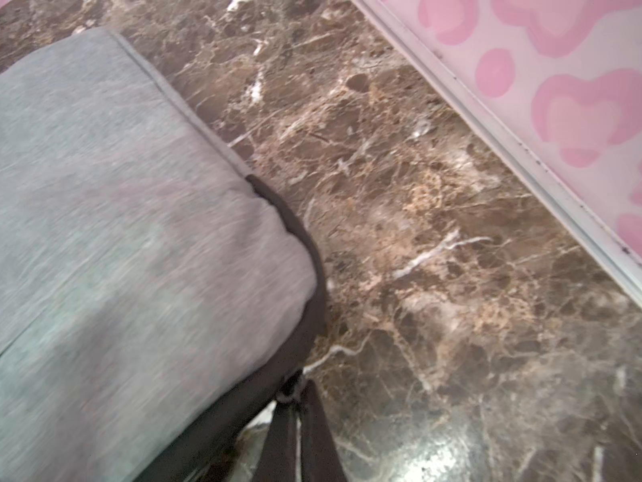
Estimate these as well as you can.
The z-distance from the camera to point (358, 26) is 8.7 inches.
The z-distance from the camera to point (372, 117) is 7.9 inches.
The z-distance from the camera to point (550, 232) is 6.9 inches.
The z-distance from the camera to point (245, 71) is 8.5 inches.
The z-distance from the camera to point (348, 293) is 6.8 inches.
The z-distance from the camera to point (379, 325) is 6.6 inches.
